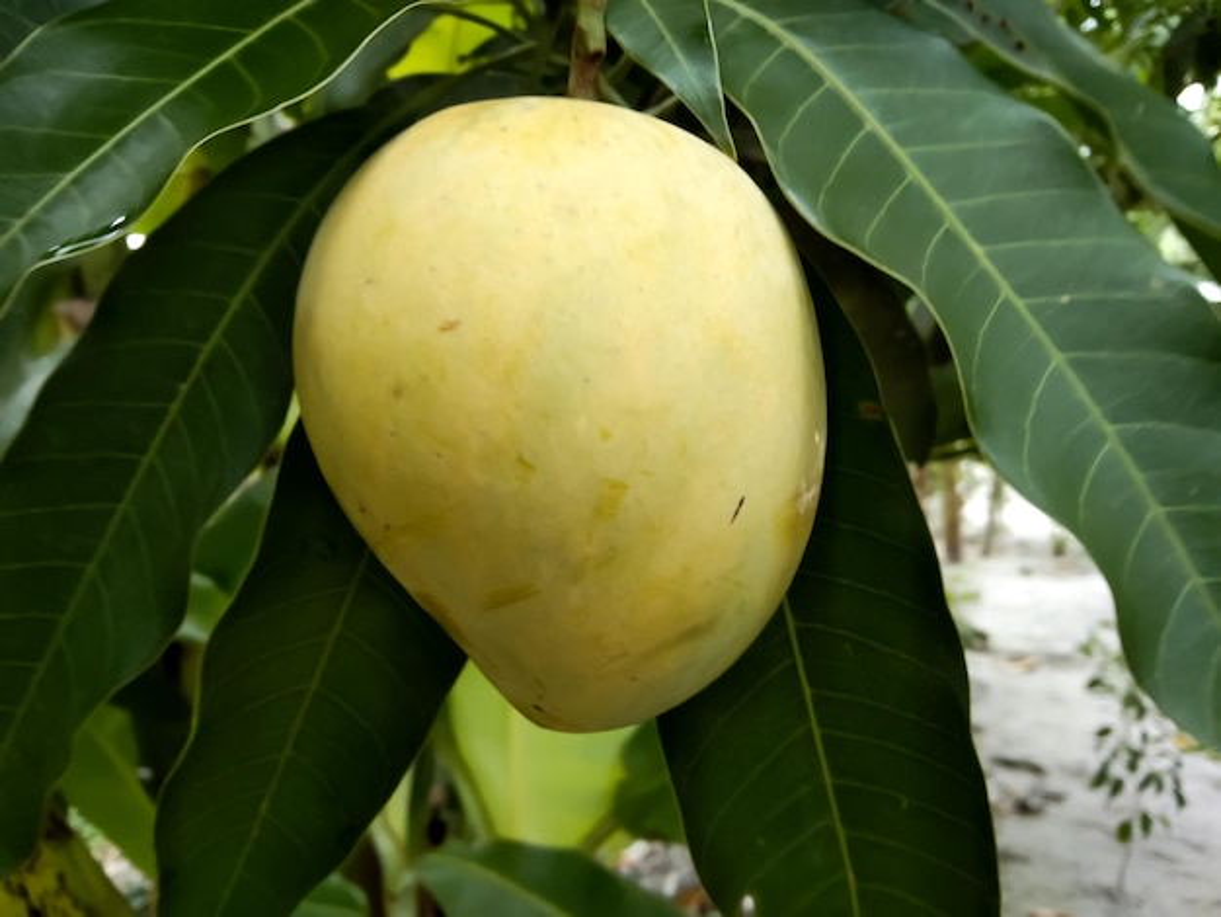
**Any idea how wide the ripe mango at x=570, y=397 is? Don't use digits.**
Four inches

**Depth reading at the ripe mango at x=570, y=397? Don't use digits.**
Thirteen inches

